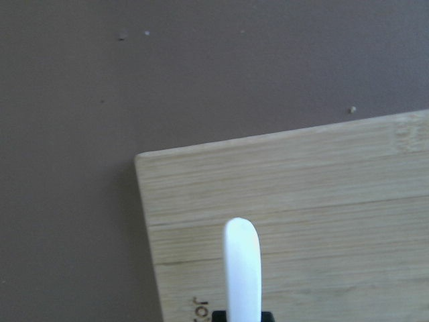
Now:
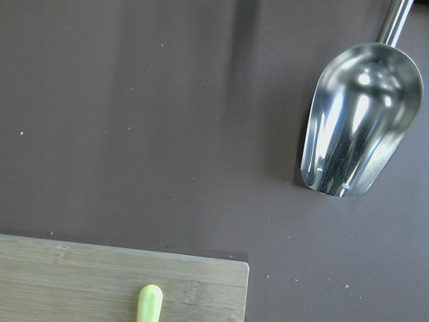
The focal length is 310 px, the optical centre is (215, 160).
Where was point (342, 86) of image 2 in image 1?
out of view
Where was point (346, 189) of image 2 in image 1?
out of view
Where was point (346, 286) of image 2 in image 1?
out of view
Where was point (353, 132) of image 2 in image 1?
out of view
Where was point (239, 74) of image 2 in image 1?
out of view
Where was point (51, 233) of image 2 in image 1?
[352, 109]
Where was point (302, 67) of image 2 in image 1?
out of view
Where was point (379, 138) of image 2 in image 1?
out of view
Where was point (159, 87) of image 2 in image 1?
out of view
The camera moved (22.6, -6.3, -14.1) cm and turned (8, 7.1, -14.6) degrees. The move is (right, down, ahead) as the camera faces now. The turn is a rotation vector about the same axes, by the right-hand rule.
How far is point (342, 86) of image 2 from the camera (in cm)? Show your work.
Match in image 1: out of view, so can't triangulate
Depth ~ 30.2 cm
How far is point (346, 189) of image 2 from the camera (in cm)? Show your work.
Match in image 1: out of view, so can't triangulate
Depth ~ 30.9 cm
